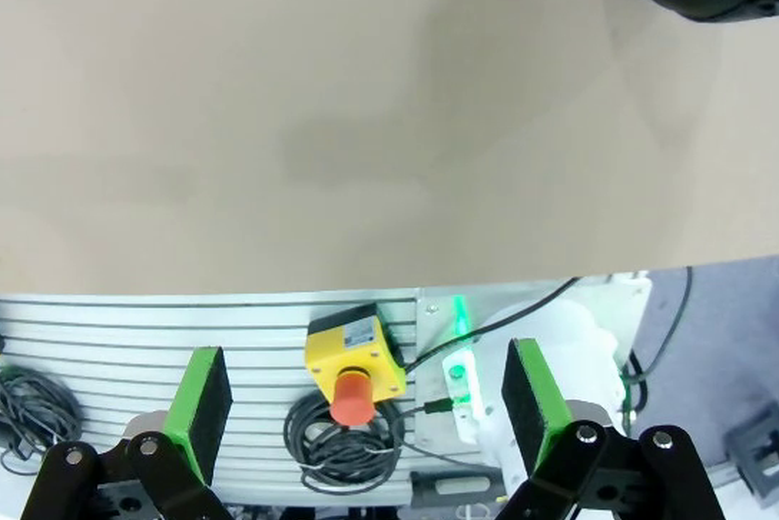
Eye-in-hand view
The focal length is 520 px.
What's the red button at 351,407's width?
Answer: 0.03 metres.
